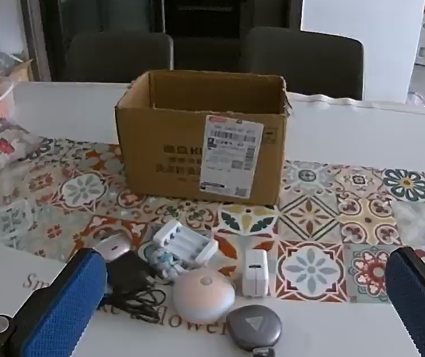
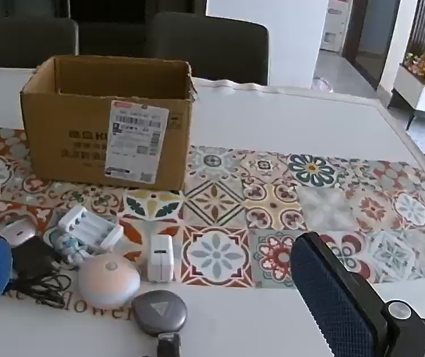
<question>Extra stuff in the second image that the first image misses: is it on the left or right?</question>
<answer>right</answer>
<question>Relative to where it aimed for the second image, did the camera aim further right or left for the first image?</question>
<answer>left</answer>
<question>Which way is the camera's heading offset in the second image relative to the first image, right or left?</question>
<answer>right</answer>
